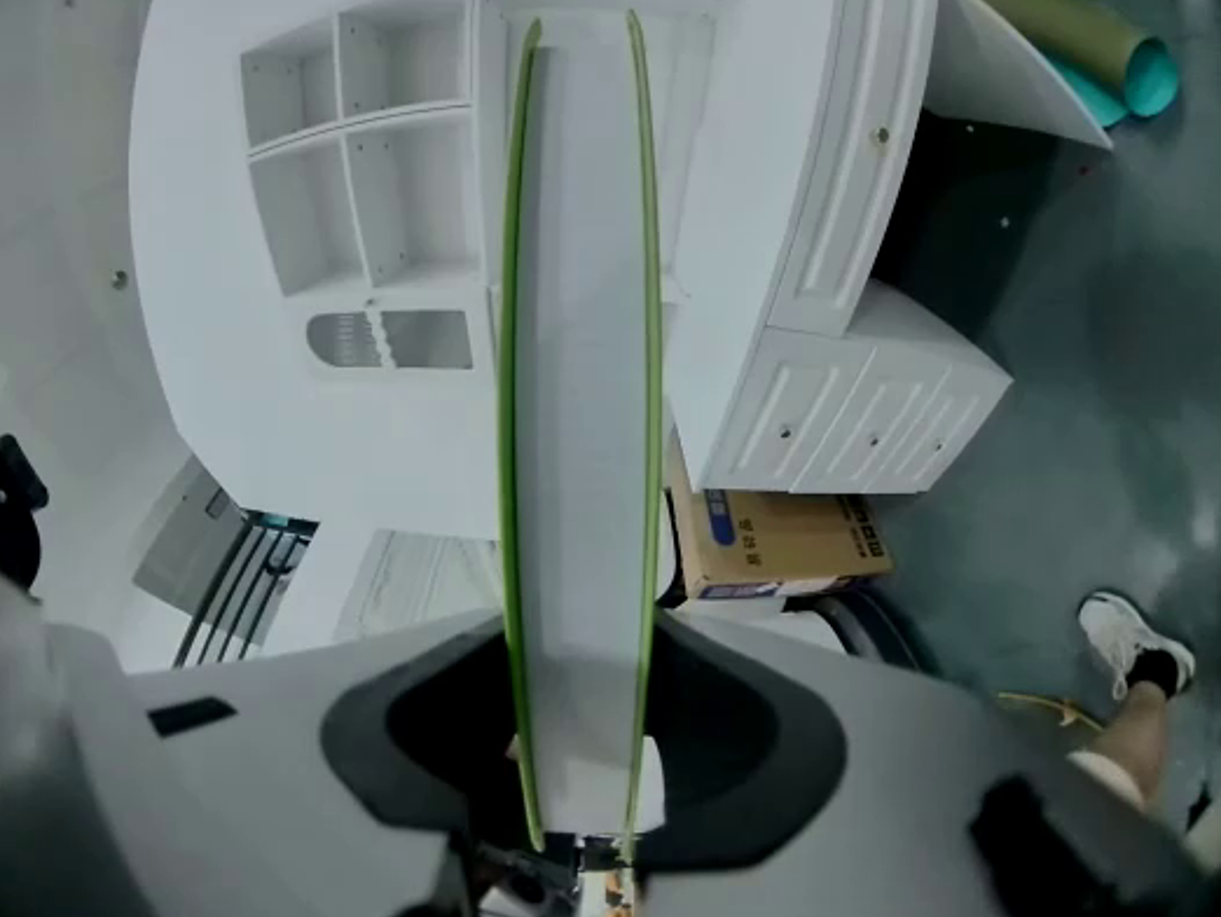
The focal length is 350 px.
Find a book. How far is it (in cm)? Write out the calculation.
Pixel: (578, 352)
Edge pixels: (499, 433), (660, 433)
Span in the image = 660 - 499 = 161 px
Real span ≈ 4.1 cm
Depth = focal length * real span / span in the image = 350 * 4.1 / 161 = 8.9 cm
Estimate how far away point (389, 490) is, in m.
1.842
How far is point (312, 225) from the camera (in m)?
0.851
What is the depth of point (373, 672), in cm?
5.7
